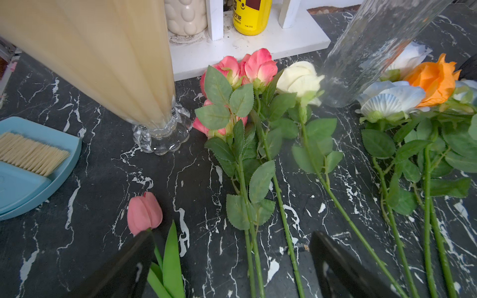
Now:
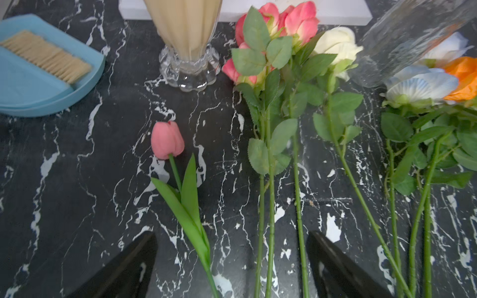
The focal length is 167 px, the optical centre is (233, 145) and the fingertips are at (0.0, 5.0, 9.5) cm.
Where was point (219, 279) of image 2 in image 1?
out of view
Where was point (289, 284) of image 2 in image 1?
out of view
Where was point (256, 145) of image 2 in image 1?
[233, 202]
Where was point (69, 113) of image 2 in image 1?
[48, 204]
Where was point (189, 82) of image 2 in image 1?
[162, 145]
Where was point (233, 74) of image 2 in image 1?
[204, 129]
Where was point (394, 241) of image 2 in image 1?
[407, 274]
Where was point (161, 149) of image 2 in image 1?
[136, 228]
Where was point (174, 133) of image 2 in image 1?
[148, 207]
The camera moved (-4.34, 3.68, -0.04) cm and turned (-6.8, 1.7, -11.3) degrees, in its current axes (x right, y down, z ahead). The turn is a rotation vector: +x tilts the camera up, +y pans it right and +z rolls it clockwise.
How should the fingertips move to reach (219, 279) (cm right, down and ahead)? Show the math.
Match in image 1: out of view, so can't triangulate
Depth ≈ 18.8 cm
Right of the camera ≈ -1.5 cm
Down from the camera ≈ 14.2 cm
From the fingertips = (right, down, depth) − fingertips = (-1.5, 14.2, 18.8) − (0.0, 5.0, 9.5) = (-1.5, 9.2, 9.3) cm
If I closed now, would that point be between the fingertips? no
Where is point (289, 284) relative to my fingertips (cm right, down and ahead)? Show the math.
Match in image 1: out of view, so can't triangulate
Depth ≈ 19.6 cm
Right of the camera ≈ 6.6 cm
Down from the camera ≈ 15.3 cm
From the fingertips = (right, down, depth) − fingertips = (6.6, 15.3, 19.6) − (0.0, 5.0, 9.5) = (6.6, 10.3, 10.1) cm
If I closed now, would that point be between the fingertips? no
